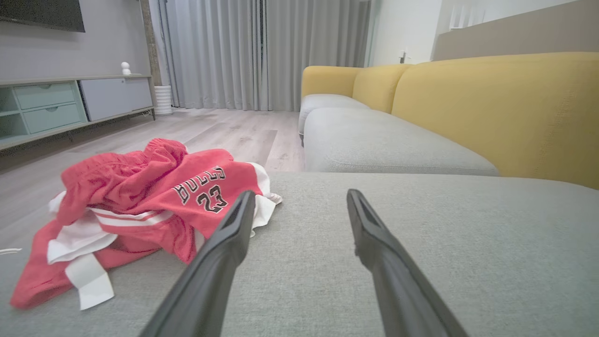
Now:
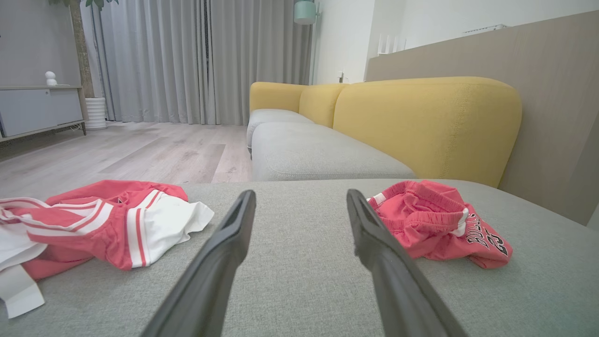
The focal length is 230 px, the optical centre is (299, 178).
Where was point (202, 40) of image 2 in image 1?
[257, 26]
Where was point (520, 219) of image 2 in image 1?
out of view
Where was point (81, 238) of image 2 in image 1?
[150, 228]
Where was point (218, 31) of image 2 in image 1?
[272, 15]
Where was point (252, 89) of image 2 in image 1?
[305, 73]
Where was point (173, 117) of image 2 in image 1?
[230, 104]
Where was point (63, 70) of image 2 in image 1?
[136, 60]
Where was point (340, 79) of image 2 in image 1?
[402, 60]
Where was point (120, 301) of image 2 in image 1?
hidden
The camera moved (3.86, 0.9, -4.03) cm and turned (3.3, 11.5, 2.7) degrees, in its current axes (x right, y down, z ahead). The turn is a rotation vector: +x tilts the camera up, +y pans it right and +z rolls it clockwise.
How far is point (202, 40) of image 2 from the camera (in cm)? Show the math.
Same point in image 1: (257, 26)
Lens distortion: small
Without the rotation = (257, 26) rotated by (-3.3, -11.5, -2.7) degrees = (202, 39)
Disparity in y = 39 − 40 = -1 px, too small to triangulate
Estimated depth ≈ 321.3 cm
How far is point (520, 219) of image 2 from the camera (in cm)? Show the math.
Same point in image 1: out of view, so can't triangulate
Estimated depth ≈ 42.3 cm
